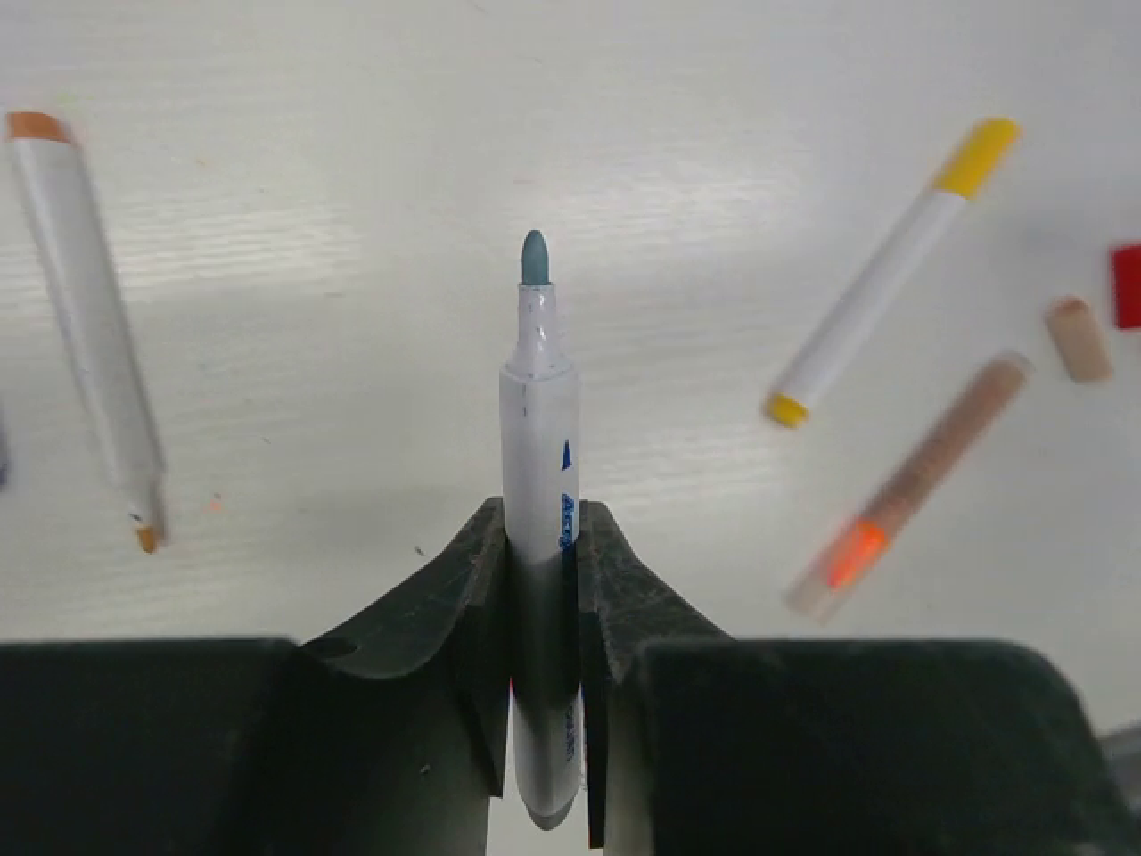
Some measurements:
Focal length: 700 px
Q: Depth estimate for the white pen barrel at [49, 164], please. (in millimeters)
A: 171
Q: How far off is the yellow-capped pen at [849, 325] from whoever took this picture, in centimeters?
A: 23.1
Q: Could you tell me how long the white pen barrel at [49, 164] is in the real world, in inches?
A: 3.5
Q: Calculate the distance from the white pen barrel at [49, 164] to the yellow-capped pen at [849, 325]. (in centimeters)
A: 23.2
